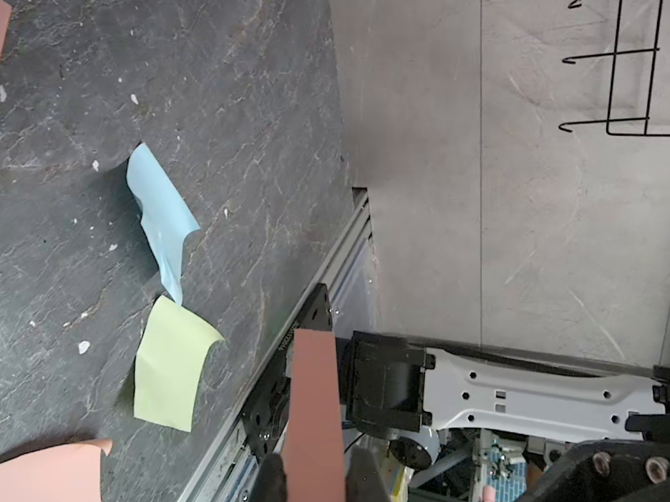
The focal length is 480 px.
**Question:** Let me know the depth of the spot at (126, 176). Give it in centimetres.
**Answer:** 28.7 centimetres

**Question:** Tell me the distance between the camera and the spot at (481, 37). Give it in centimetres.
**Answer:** 60.5 centimetres

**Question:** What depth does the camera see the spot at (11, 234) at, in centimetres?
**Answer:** 22.6 centimetres

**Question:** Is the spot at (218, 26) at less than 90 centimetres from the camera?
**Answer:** yes

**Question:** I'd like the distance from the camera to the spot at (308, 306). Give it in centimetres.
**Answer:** 56.2 centimetres

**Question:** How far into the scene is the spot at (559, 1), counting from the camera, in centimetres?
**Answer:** 55.9 centimetres

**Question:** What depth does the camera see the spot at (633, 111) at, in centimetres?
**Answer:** 59.0 centimetres

